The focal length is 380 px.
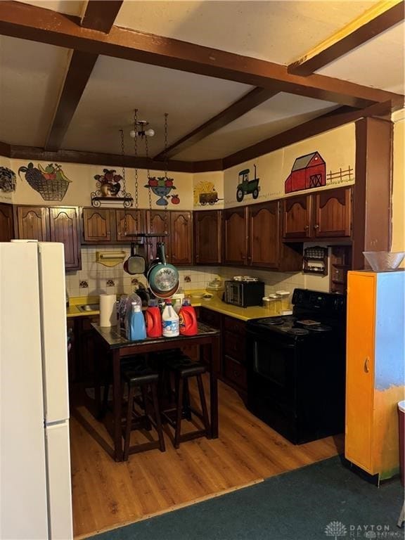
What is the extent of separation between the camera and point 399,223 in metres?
2.66

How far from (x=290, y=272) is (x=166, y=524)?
242 cm

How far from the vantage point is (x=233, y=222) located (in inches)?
170

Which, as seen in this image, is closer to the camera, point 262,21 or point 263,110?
point 262,21

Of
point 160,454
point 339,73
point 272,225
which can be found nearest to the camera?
point 339,73

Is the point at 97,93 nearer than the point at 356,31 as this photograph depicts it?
No

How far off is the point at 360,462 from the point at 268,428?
84 centimetres

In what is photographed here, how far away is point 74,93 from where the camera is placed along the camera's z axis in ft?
7.86

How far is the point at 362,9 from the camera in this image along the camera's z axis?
1647 mm

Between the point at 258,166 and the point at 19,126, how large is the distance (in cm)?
225

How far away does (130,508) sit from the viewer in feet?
7.22

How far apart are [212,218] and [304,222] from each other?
1.54m

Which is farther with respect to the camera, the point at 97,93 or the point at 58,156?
the point at 58,156

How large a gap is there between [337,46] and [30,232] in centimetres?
326

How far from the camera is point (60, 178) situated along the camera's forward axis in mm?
4074

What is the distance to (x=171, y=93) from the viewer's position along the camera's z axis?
2.58m

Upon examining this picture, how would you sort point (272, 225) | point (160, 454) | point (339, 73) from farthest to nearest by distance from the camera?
point (272, 225) → point (160, 454) → point (339, 73)

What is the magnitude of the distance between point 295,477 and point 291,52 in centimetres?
257

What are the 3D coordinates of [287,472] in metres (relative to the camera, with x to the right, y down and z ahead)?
(0.57, 1.36, 2.53)

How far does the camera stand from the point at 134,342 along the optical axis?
264 centimetres

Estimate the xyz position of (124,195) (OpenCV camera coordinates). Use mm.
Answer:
(-903, -863, 4336)

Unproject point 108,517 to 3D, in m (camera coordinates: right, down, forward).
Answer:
(-0.53, 1.40, 2.13)

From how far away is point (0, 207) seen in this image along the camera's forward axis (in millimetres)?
3643
